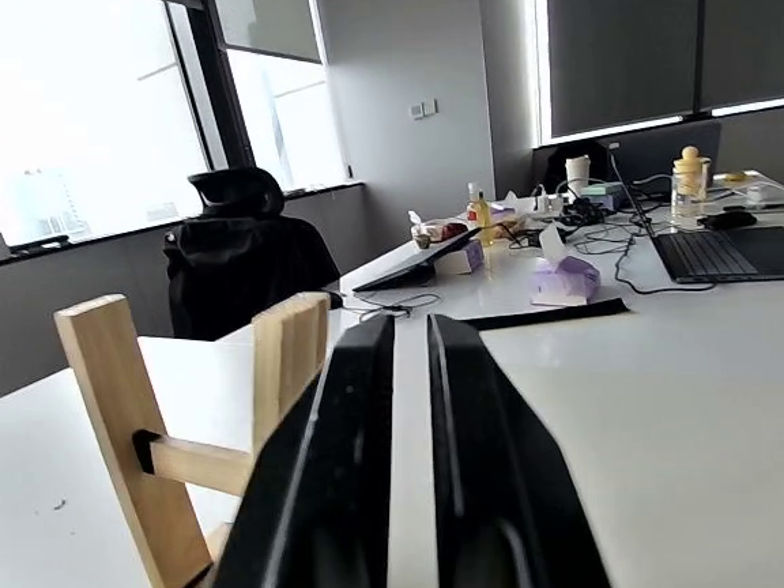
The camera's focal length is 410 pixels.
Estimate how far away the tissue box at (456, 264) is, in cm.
106.8
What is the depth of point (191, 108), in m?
1.929
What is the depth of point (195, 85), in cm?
192.3
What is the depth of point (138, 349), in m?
0.282
